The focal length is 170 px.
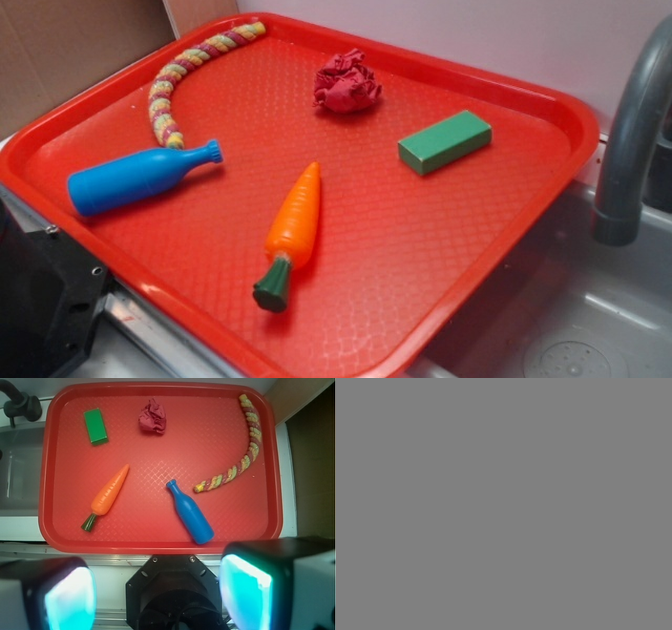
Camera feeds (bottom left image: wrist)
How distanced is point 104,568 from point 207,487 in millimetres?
236

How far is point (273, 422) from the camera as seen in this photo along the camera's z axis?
1.027 ft

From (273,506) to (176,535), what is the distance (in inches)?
7.24

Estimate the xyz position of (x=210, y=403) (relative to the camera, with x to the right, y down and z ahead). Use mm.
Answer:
(101, -203, 333)

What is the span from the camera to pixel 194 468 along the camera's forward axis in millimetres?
321

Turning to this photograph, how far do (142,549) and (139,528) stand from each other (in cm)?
3.9

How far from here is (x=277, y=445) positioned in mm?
328

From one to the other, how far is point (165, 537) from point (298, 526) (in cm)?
26.0

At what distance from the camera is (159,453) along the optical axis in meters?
0.324

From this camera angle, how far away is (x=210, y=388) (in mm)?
321

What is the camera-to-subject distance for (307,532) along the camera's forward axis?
11.74 inches

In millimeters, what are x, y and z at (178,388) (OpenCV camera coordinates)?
(36, -228, 322)

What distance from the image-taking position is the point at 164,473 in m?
0.321

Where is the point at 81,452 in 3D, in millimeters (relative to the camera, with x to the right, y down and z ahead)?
(-149, -103, 325)

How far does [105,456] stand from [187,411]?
0.595 ft

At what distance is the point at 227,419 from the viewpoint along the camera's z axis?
0.330m

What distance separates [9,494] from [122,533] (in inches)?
9.99

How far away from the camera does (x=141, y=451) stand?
0.325 metres
